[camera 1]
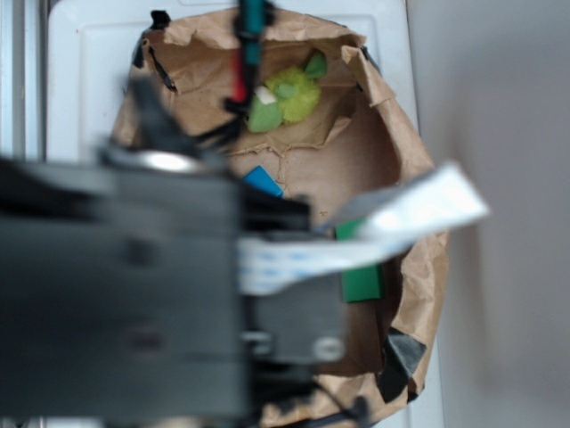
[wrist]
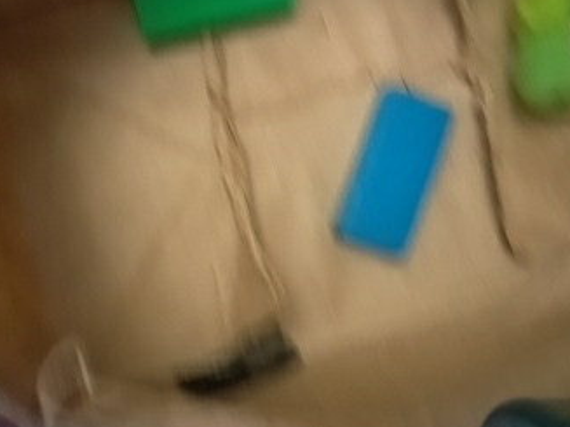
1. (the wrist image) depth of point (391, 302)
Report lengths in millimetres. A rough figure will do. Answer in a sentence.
Judging by eye, point (391, 302) is 258mm from the camera.
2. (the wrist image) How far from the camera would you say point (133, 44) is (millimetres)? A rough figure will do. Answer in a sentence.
The camera is separated from point (133, 44) by 259mm.
